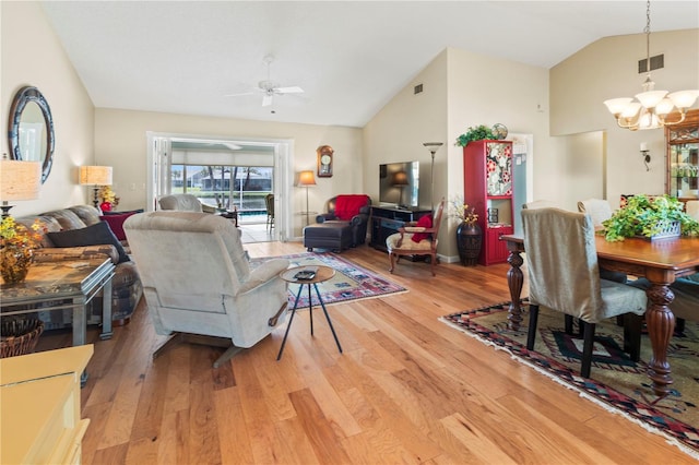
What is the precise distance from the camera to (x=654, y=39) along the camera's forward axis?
4.87 metres

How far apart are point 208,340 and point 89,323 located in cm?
114

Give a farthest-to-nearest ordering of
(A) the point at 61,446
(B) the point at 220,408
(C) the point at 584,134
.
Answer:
(C) the point at 584,134, (B) the point at 220,408, (A) the point at 61,446

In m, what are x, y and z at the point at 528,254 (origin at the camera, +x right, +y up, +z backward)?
(1.24, -0.16, -2.51)

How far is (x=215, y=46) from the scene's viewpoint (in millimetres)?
4734

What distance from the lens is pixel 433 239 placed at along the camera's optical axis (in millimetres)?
4969

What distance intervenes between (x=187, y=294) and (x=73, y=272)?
2.45ft

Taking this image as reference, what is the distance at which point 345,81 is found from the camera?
598 cm

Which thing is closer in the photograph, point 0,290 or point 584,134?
point 0,290

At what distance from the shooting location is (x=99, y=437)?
173cm

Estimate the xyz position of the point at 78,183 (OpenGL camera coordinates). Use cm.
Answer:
(-405, 73, -537)

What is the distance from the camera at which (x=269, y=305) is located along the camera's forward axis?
8.63 ft

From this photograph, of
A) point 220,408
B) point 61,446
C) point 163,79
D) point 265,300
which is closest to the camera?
point 61,446

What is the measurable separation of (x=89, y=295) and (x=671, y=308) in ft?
12.4

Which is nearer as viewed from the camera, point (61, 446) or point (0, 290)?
point (61, 446)

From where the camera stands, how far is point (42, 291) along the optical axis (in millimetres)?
2064

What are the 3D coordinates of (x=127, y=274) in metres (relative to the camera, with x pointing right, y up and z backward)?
(-1.92, -0.36, -3.11)

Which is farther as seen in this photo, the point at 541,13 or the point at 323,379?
the point at 541,13

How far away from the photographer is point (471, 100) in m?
5.47

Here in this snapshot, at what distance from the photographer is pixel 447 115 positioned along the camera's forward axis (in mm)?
5328

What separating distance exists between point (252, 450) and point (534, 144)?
6229 millimetres

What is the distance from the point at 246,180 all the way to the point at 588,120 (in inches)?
362

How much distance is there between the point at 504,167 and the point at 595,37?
232cm
